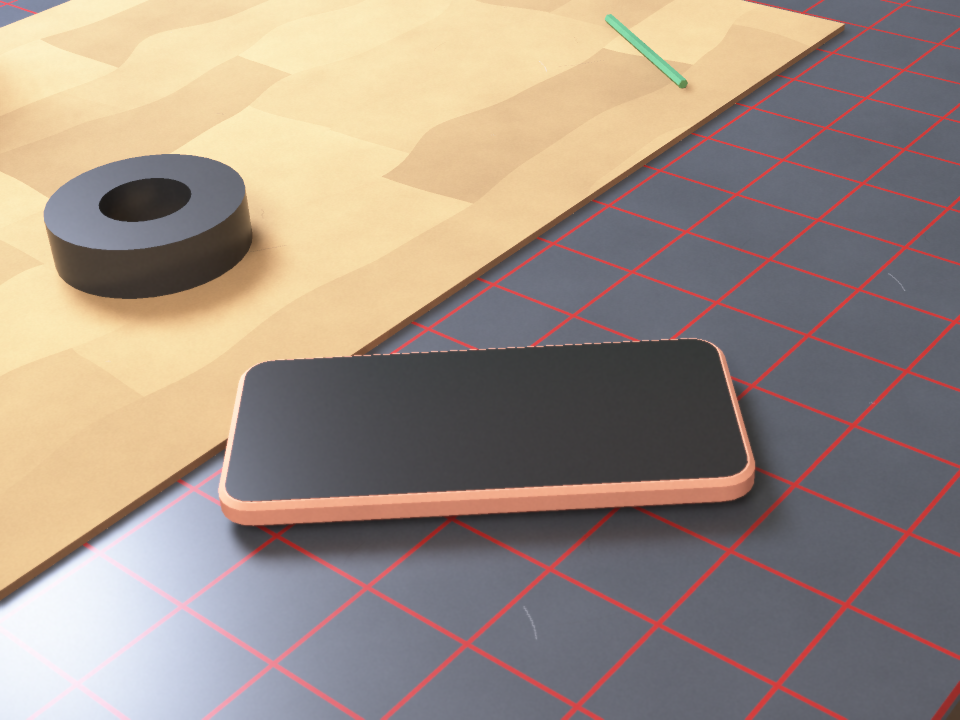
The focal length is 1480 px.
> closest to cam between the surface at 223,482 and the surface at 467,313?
The surface at 223,482
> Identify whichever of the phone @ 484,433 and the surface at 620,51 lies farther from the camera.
The surface at 620,51
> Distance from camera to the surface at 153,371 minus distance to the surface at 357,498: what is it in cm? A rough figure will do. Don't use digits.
Seven centimetres
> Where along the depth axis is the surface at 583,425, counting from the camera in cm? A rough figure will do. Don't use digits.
Forty-two centimetres
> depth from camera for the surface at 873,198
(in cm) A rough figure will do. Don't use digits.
Fifty-four centimetres
